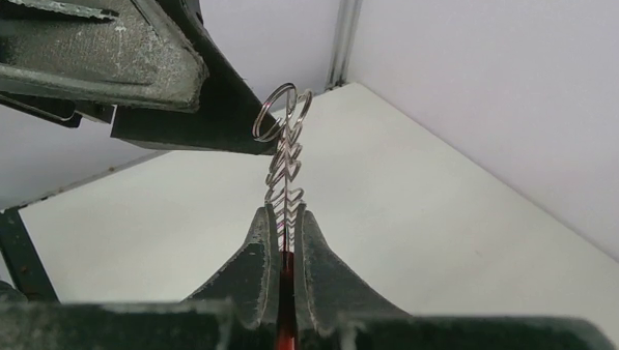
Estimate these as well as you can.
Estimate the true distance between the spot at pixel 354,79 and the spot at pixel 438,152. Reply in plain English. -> It's about 27.5 centimeters.
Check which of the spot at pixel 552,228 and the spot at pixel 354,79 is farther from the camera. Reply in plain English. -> It would be the spot at pixel 354,79.
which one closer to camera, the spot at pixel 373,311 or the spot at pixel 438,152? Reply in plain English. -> The spot at pixel 373,311, I think.
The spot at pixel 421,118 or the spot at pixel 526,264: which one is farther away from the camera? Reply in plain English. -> The more distant is the spot at pixel 421,118.
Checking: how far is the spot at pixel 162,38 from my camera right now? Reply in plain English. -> I'd estimate 12.1 centimeters.
